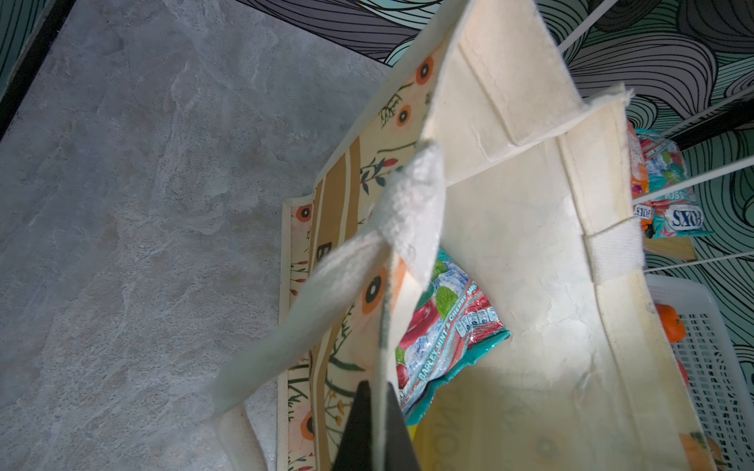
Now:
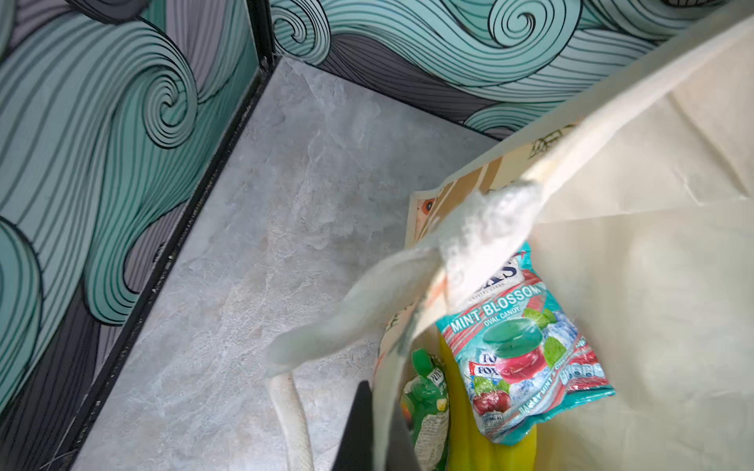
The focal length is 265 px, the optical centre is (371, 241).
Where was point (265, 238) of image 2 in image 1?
[112, 230]
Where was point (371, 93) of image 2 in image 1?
[261, 16]
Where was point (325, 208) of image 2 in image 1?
[212, 175]
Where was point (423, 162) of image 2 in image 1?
[343, 107]
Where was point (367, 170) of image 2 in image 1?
[270, 119]
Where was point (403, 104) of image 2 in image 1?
[308, 34]
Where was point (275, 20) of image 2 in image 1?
out of view
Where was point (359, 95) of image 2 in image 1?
[244, 18]
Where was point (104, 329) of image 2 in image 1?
out of view
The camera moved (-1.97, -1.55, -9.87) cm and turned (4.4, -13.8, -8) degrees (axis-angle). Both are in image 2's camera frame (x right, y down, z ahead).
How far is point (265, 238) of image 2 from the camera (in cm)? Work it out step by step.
Same point in image 1: (112, 230)
Lens distortion: small
Without the rotation = (112, 230) rotated by (-4.4, 13.8, 8) degrees = (217, 225)
Shift in x = 217 - 265 = -48 px
Pixels from centre = 217 - 371 = -154 px
Depth = (focal length × move right - pixels from centre × move ahead) / shift = (265 × (-1.97) - (-154) × (-9.87)) / (-48) = (-522.05 - 1519.98) / (-48) = -2042.03 / (-48) = 42.5 cm
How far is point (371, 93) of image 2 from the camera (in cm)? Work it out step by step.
Same point in image 1: (261, 16)
Lens distortion: small, but non-square pixels can throw off triangulation
Depth by eye ≈ 55.6 cm
